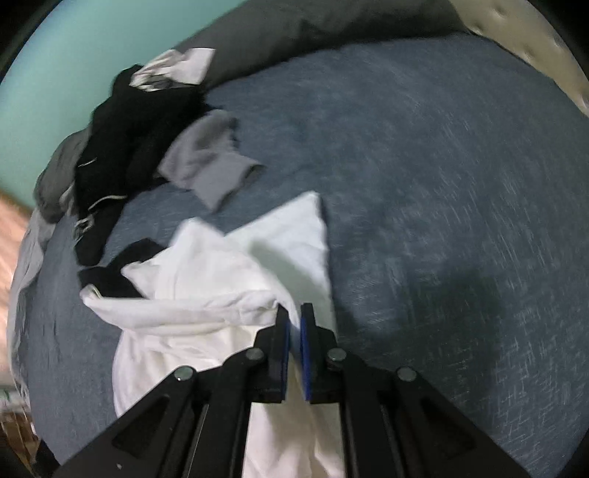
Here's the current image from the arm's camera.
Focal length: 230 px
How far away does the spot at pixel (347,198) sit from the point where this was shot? 18.2 centimetres
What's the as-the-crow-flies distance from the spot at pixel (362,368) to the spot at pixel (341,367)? 0.8 centimetres
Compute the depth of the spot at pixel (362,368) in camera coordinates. 7.0 centimetres
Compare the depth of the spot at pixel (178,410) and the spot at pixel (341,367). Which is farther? The spot at pixel (341,367)
